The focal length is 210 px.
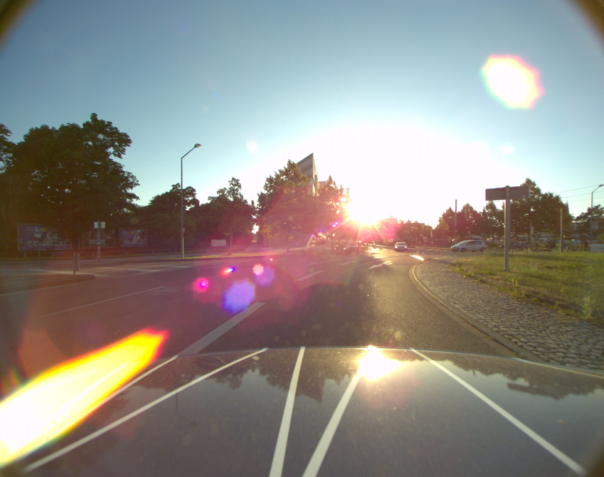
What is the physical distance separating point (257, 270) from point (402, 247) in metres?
28.5

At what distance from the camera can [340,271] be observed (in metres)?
11.1

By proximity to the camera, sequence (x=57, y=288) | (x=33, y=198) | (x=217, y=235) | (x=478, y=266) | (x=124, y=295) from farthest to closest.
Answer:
(x=217, y=235)
(x=33, y=198)
(x=478, y=266)
(x=57, y=288)
(x=124, y=295)

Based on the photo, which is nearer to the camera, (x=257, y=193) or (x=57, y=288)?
(x=57, y=288)

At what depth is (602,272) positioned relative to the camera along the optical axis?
756 centimetres

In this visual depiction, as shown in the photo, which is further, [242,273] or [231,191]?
[231,191]

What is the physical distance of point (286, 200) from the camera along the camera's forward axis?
92.2 feet

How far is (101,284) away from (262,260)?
11.4 m

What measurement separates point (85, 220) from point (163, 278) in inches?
911

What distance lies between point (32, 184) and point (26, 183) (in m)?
0.97

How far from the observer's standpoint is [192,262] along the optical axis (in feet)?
59.3

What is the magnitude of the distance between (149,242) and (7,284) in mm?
26550

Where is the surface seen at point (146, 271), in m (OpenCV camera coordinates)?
(-9.33, 1.82, 12.60)

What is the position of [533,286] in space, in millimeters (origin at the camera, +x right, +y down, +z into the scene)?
(6476, 1289, 5964)

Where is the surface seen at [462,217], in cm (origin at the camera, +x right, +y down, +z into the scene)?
(4885, -726, 6492)

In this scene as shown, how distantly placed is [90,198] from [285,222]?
19.7 m

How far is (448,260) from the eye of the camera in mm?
14509

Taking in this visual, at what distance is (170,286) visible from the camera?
8.23 metres

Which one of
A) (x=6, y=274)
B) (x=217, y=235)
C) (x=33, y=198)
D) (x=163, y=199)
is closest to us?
(x=6, y=274)

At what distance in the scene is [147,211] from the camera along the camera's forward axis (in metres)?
38.1

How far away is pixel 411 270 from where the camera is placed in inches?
428

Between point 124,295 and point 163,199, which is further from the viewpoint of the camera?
point 163,199

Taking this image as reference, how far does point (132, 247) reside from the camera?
29720 mm
